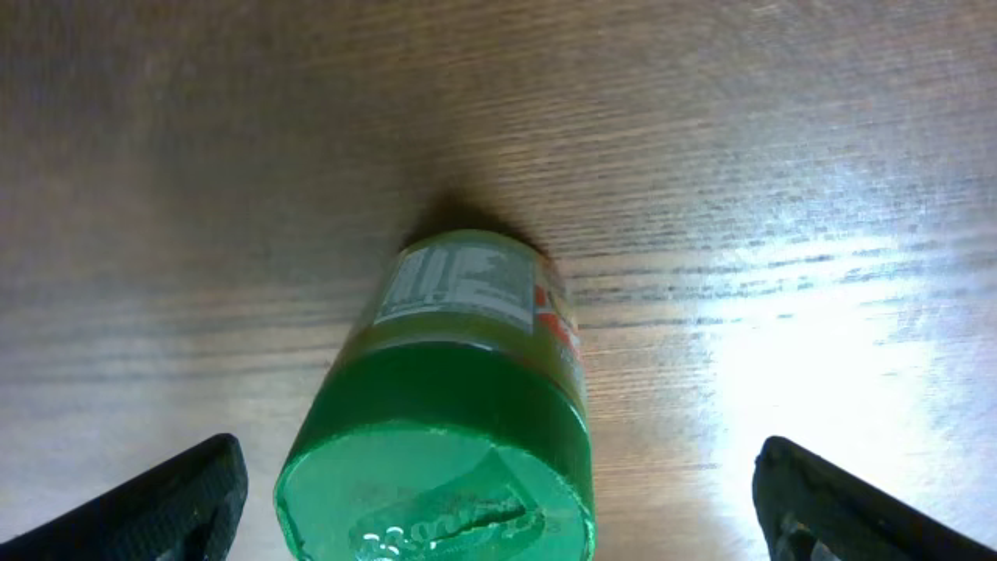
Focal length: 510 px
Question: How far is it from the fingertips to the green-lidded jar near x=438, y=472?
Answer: 11 mm

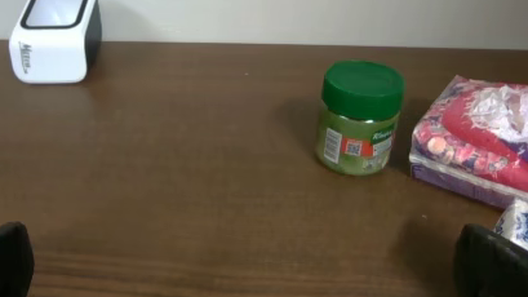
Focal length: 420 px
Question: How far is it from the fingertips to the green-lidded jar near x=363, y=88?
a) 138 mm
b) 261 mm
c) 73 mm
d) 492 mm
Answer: b)

